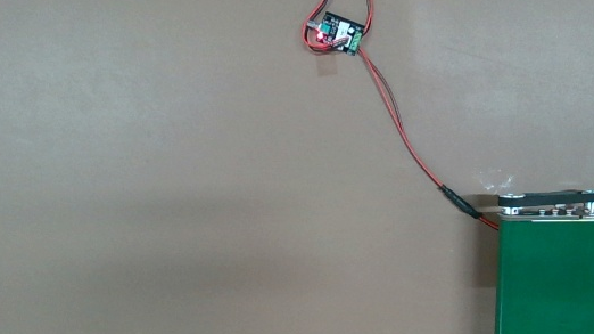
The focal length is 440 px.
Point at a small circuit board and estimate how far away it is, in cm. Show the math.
Position in the image: (338, 32)
Opposite edges: (319, 25), (359, 41)
Span in pixels = sqrt((359 - 319)**2 + (41 - 25)**2) = 43 px
Physical span ~ 5.0 cm
Distance from the camera = focal length * physical span / span in pixels = 440 * 5.0 / 43 = 51.2 cm
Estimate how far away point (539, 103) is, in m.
0.517
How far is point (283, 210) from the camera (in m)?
0.551
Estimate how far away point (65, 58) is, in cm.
53.5
